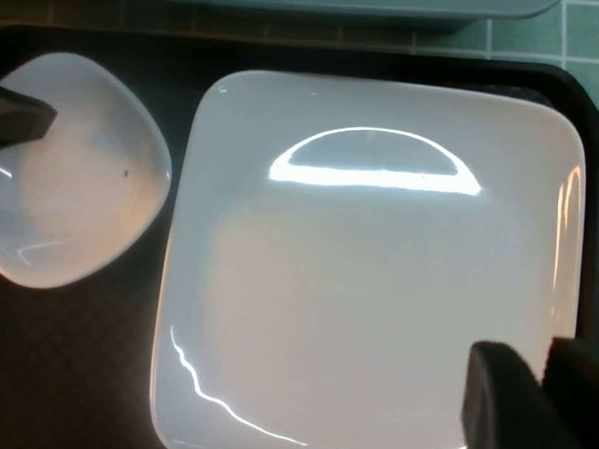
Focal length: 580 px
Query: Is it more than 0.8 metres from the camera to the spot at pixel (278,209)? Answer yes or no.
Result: No.
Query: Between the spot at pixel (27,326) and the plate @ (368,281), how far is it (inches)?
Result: They're about 8.2 inches apart.
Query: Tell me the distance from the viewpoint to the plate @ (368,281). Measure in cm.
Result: Approximately 35.1 centimetres.
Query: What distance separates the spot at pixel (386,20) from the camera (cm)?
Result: Looks like 36.9 centimetres.
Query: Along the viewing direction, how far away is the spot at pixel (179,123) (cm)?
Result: Roughly 37.1 centimetres from the viewpoint.
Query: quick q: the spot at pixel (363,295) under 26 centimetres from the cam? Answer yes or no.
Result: No.
